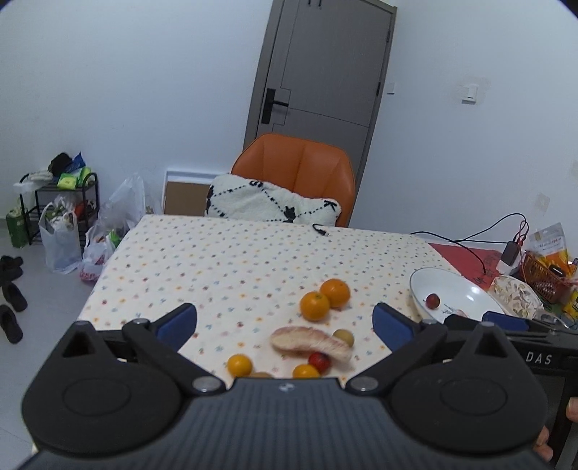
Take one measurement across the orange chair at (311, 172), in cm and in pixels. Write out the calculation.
Actual size ≈ 46.2 cm
Opposite edges: (250, 143), (356, 195)
Apparent size = √((356 − 250)² + (195 − 143)²) = 118 px
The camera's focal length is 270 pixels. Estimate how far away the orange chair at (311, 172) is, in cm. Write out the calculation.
Distance = focal length × actual size / apparent size = 270 × 46.2 / 118 = 105.7 cm
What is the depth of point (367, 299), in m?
0.41
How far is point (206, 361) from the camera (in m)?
0.25
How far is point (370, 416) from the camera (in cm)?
4.7
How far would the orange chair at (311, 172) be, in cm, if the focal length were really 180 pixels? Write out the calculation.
Distance = focal length × actual size / apparent size = 180 × 46.2 / 118 = 70.5 cm
